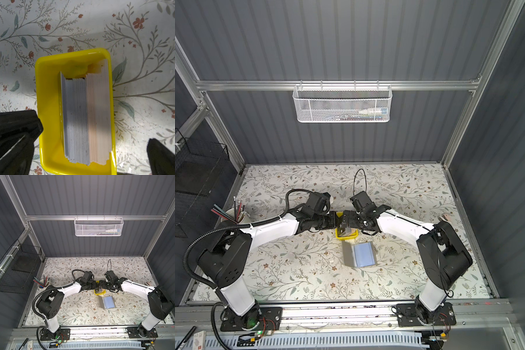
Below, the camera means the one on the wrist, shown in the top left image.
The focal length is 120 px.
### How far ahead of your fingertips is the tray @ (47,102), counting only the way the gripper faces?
Projected onto the approach axis, the distance from the fingertips to the tray @ (47,102) comes to 5.8 cm.

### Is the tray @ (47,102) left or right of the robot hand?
With respect to the fingers, the tray @ (47,102) is located on the left.

